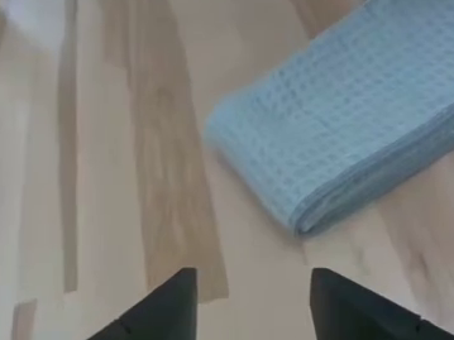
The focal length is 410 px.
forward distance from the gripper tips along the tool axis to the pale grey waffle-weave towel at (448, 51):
7 inches
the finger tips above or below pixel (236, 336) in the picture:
above
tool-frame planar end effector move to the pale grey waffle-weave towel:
right: 5 inches, up: 2 inches
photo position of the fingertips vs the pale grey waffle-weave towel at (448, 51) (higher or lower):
lower
